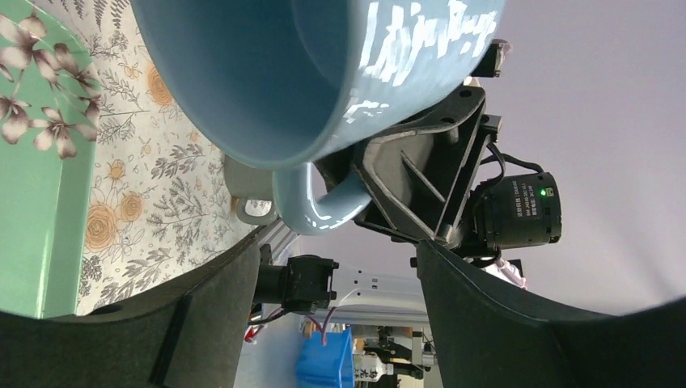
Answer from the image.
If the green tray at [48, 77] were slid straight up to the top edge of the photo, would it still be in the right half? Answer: no
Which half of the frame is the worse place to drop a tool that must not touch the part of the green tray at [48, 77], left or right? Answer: left
